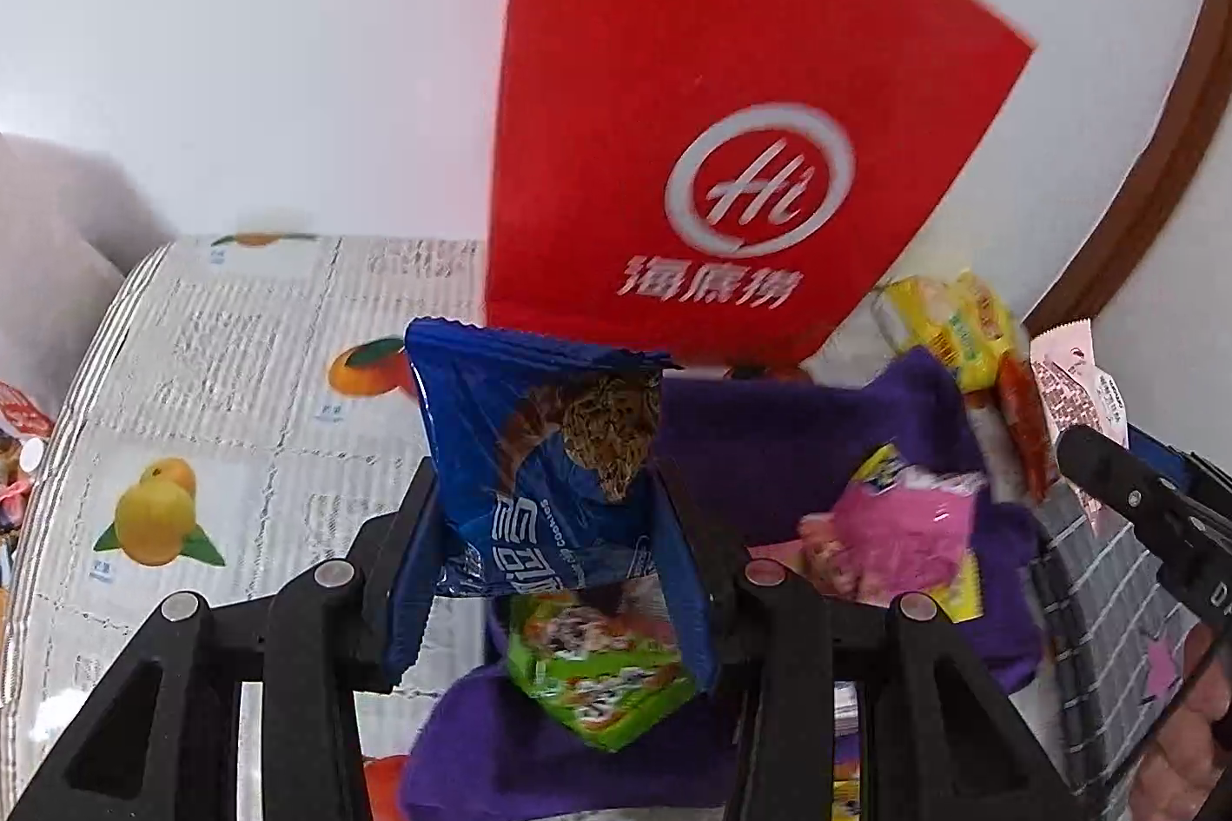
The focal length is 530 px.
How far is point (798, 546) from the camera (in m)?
0.223
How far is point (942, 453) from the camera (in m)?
0.285
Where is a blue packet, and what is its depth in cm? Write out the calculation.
Pixel: (534, 472)
Endpoints: (431, 459), (654, 448)
Size in pixels = √((654 − 431)² + (459 − 448)²) = 223 px
Physical size ≈ 4.4 cm
Distance = focal length × physical size / size in pixels = 530 × 4.4 / 223 = 10.5 cm
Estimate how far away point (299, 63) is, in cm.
27.0
